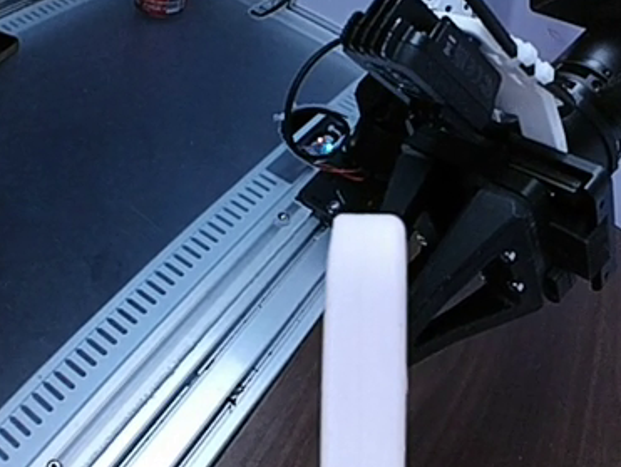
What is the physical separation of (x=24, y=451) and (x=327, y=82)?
1.630ft

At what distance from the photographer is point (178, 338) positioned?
390 millimetres

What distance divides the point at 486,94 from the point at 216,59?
0.489 m

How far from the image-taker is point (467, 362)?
438 mm

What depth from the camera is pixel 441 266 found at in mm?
200

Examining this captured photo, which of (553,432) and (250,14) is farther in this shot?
(250,14)

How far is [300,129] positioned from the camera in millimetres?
574

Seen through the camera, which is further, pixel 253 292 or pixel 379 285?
pixel 253 292

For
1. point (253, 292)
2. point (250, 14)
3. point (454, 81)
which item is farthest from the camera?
point (250, 14)

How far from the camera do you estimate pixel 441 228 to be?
9.25 inches

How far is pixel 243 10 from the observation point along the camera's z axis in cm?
69.6

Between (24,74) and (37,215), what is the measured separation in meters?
0.192

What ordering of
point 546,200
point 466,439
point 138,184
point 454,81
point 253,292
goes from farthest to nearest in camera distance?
point 138,184 → point 253,292 → point 466,439 → point 546,200 → point 454,81

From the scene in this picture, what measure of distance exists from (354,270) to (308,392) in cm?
32.7

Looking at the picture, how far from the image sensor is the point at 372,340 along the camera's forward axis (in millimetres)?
77

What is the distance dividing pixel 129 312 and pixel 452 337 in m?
0.253

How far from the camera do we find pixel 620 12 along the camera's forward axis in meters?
0.227

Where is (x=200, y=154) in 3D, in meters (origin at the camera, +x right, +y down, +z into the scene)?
(-0.101, -0.071, 0.511)

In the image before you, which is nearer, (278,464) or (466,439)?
(278,464)

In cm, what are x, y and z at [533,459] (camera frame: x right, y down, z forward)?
(16.8, 17.6, 39.1)

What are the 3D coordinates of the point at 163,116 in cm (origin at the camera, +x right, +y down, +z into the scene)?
(-14.3, -11.2, 53.0)

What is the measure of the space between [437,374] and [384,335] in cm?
37.0

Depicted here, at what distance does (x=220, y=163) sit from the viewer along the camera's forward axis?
20.08 inches
